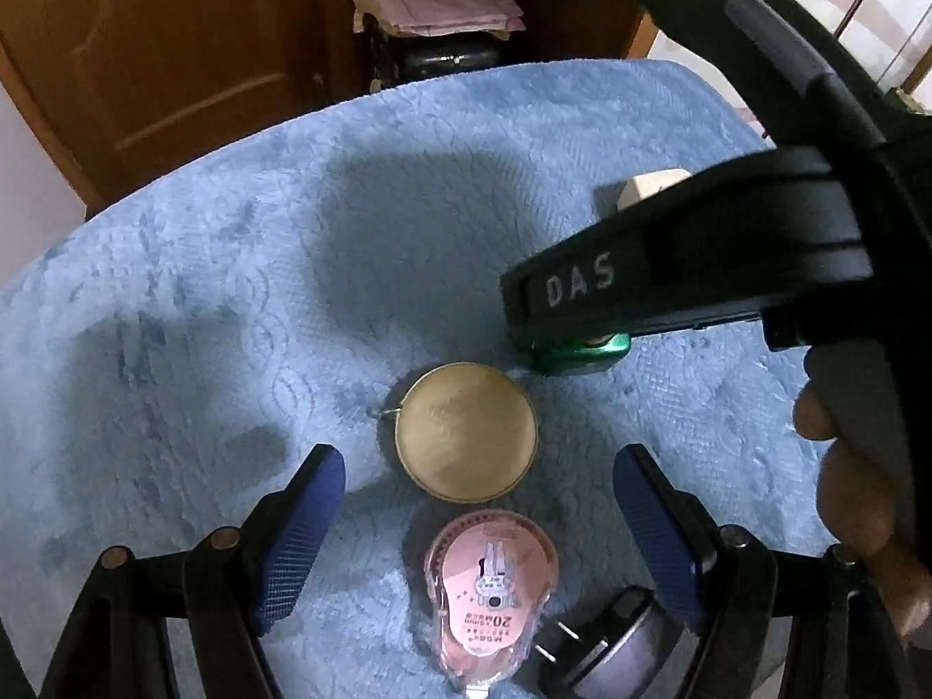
Given the location of the round cream-coloured tin near <466, 433>, what camera-frame translation (left/right, up/down, forward/back) would bring the pink correction-tape dispenser near <490, 596> to it? Report lengths in millimeters. No need to be exact. Use signs: + is right and up and forward. Format: JSON
=> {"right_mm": -8, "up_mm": 55, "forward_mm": 22}
Which direction on screen, down or up, brings the round cream-coloured tin near <466, 433> to the dark charger plug near <602, 657>? Format: JSON
=> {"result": "down"}
Hey, quick question: would the round cream-coloured tin near <466, 433> be narrow enough for the gripper if the fingers open to 20 mm? Format: JSON
=> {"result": false}
